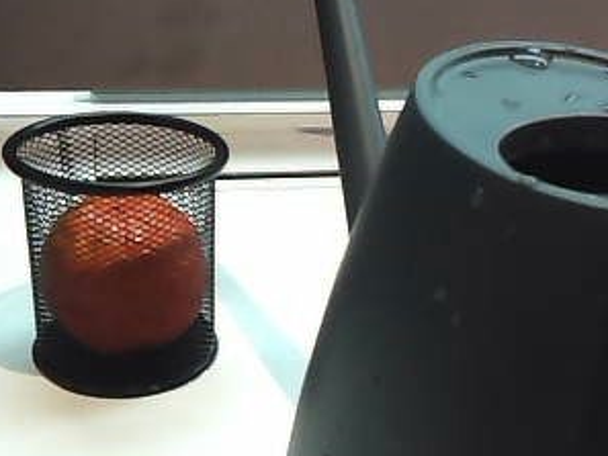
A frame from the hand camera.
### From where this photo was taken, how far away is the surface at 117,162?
The camera is 0.42 m from the surface at 117,162.

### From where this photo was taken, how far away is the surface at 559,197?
The camera is 0.18 m from the surface at 559,197.

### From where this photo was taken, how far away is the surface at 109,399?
The camera is 0.39 m from the surface at 109,399.

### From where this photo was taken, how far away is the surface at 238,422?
The camera is 0.38 m from the surface at 238,422.

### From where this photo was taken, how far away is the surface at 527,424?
The camera is 0.19 m from the surface at 527,424.

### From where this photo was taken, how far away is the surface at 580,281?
The camera is 0.18 m from the surface at 580,281.

